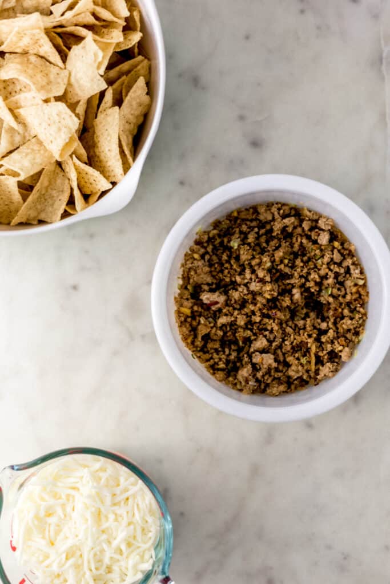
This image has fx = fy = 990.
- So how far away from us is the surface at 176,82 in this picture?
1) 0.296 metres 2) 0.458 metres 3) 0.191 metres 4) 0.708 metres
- 4)
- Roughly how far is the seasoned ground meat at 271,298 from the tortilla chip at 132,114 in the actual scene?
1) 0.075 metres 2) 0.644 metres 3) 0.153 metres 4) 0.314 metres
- 3)
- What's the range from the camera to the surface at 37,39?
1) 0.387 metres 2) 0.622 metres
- 2)
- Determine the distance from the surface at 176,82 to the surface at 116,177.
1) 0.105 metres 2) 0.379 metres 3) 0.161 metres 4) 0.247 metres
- 1)
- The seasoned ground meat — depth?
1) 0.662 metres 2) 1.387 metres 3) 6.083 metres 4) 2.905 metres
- 1)
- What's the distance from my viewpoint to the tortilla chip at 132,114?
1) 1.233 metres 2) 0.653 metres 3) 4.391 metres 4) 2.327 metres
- 2)
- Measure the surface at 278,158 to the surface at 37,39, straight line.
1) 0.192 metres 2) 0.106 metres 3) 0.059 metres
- 1)
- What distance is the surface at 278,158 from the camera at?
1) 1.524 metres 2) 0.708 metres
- 2)
